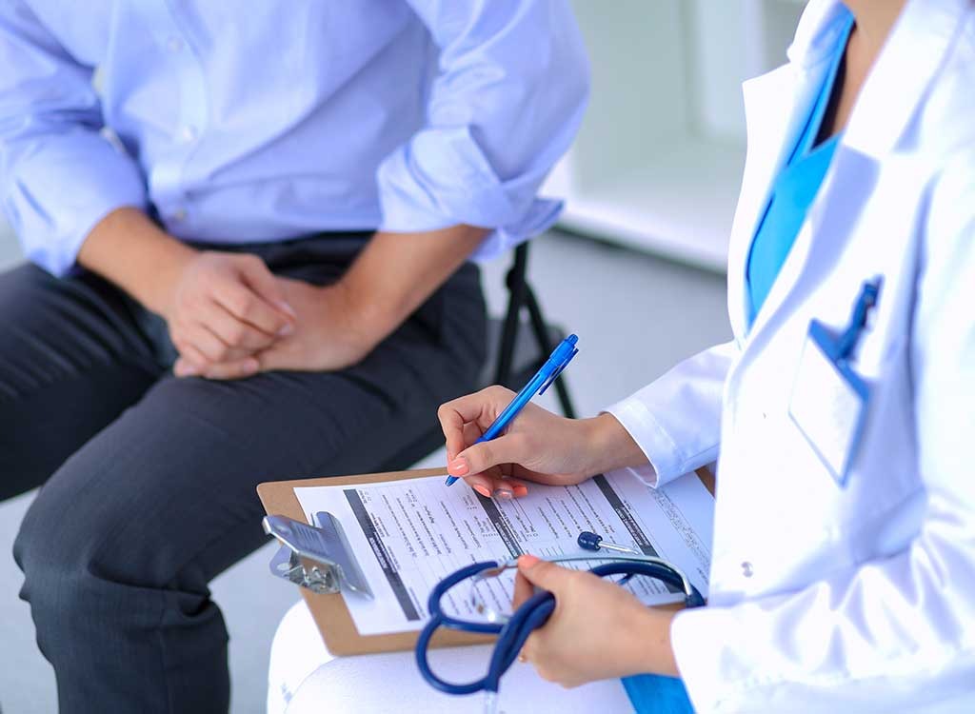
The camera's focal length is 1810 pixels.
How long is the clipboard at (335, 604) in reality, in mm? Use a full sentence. The overall length of the clipboard at (335, 604) works out to 296 mm.
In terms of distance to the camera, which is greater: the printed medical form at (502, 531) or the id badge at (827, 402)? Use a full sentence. When the printed medical form at (502, 531) and the id badge at (827, 402) are compared by camera distance, the farther is the printed medical form.
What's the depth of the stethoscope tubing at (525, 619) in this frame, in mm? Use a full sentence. In camera coordinates, the stethoscope tubing at (525, 619) has a depth of 1151 mm.
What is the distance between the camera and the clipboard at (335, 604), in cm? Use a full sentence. The clipboard at (335, 604) appears at a camera distance of 120.3 cm.
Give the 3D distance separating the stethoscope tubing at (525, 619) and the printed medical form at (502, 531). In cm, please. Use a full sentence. The distance from the stethoscope tubing at (525, 619) to the printed medical form at (502, 531) is 14.7 cm.
